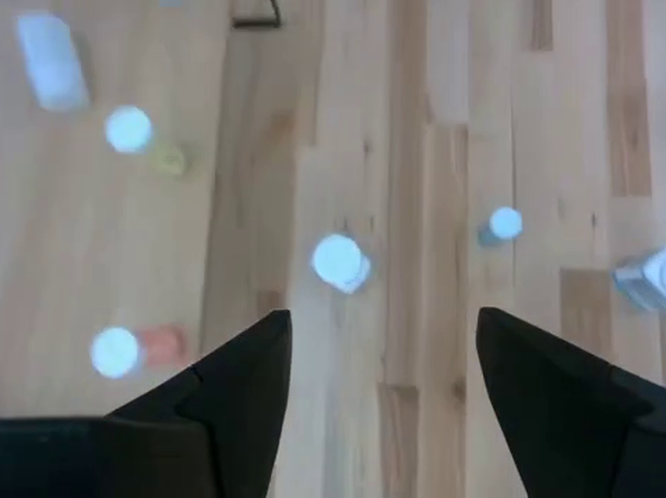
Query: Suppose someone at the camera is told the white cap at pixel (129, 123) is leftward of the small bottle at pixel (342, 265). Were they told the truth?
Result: yes
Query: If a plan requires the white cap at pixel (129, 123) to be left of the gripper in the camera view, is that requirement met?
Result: yes
